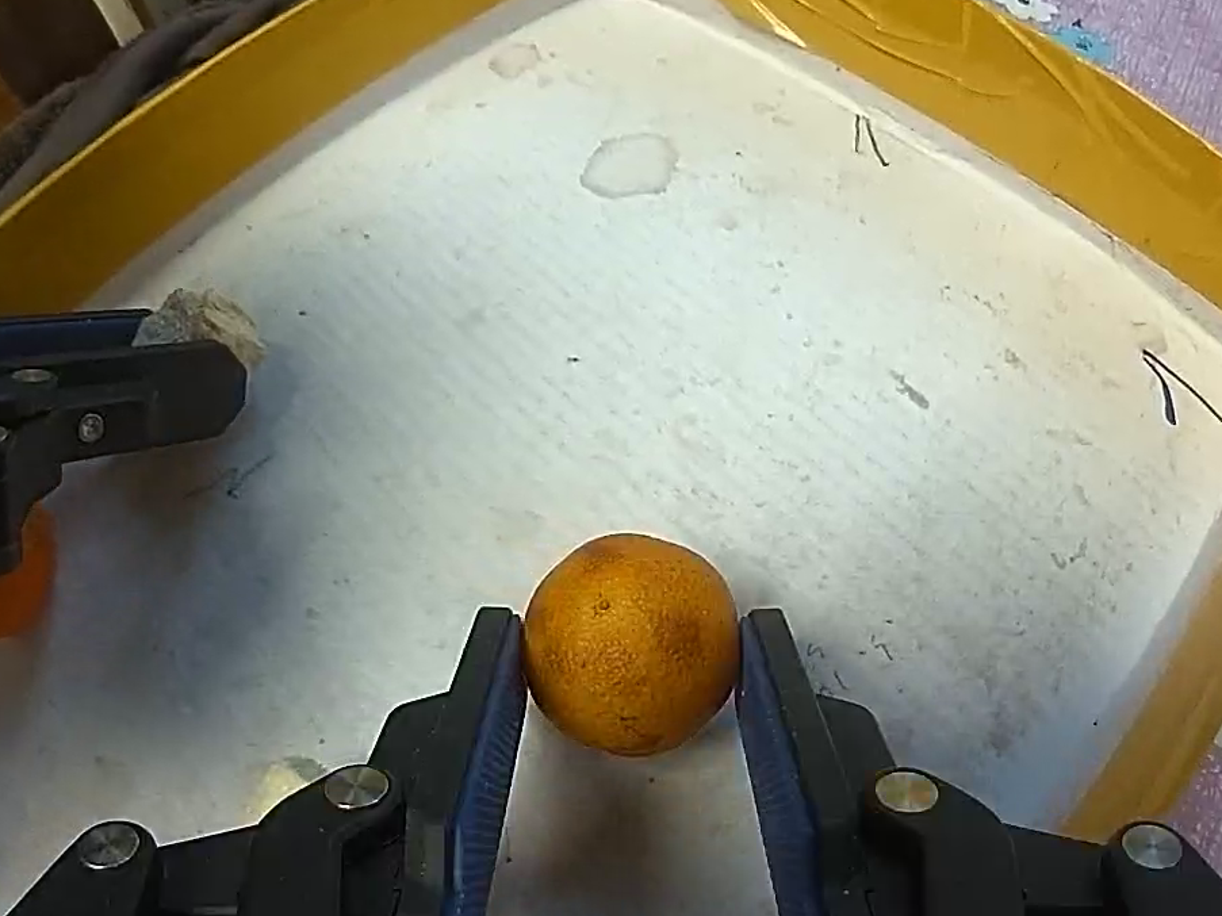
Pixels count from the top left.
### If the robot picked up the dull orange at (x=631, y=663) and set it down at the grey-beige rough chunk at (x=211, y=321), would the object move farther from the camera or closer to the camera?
farther

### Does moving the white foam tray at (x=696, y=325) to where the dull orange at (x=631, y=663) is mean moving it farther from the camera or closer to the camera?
closer

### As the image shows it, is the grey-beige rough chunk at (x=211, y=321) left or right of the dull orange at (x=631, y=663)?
left

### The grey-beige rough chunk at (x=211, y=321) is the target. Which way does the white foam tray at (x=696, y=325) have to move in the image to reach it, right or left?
left

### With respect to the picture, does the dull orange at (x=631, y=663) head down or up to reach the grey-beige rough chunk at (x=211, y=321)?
up

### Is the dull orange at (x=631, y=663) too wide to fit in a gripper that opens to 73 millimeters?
no

